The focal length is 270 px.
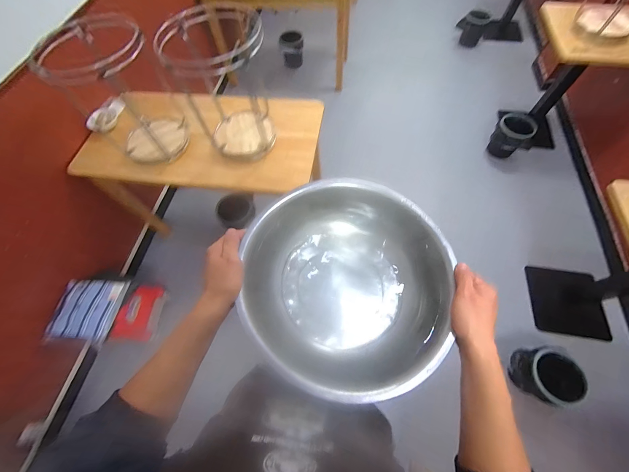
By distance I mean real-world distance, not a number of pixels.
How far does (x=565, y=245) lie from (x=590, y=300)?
1.260ft

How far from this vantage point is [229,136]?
1.212m

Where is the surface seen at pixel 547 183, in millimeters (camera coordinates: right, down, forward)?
(1697, -380, 1945)

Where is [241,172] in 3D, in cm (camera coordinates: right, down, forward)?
(-34.2, -29.8, 125.3)

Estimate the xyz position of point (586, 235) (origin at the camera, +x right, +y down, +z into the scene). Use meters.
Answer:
(1.781, -0.004, 1.744)

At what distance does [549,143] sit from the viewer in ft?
6.981

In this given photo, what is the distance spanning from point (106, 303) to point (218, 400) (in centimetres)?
110.0

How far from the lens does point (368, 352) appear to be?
478 millimetres

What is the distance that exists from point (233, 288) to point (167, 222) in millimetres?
1800

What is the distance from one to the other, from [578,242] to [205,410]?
231.8 centimetres

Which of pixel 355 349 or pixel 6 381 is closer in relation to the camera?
pixel 355 349

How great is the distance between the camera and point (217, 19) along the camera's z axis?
2.004 metres

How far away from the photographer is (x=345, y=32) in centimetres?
216.7

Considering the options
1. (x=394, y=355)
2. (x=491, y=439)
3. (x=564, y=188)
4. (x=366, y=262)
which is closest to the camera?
(x=491, y=439)

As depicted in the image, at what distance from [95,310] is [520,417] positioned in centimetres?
205.5

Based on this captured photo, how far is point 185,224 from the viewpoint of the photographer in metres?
2.012

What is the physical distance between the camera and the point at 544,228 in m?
1.919

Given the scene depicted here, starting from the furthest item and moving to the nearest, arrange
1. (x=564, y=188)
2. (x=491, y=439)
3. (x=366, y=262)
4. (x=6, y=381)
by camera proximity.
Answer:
(x=564, y=188) > (x=6, y=381) > (x=366, y=262) > (x=491, y=439)

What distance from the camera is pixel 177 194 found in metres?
1.990

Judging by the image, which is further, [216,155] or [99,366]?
[99,366]

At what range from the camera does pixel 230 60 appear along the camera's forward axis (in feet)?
2.750

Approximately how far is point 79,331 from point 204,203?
3.652 feet

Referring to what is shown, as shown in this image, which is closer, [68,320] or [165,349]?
[165,349]
